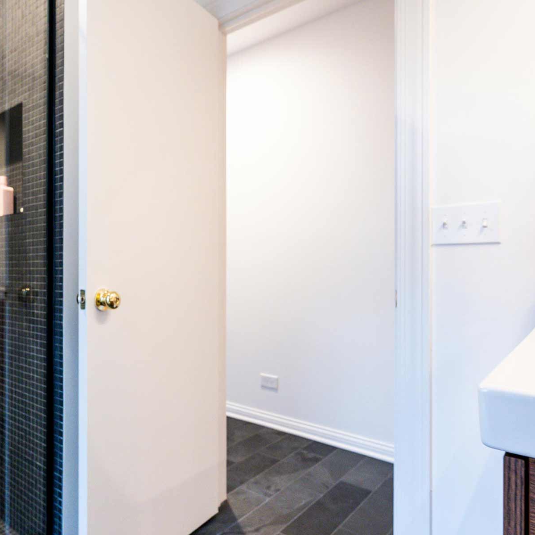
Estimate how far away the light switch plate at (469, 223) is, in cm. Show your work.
Edges: (430, 224), (500, 222)
Actual size ≈ 19.4 cm
Size in pixels = √((500 − 430)² + (224 − 222)²) = 70 px
Focal length ≈ 430 px
Distance from the camera = focal length × actual size / size in pixels = 430 × 19.4 / 70 = 119.2 cm
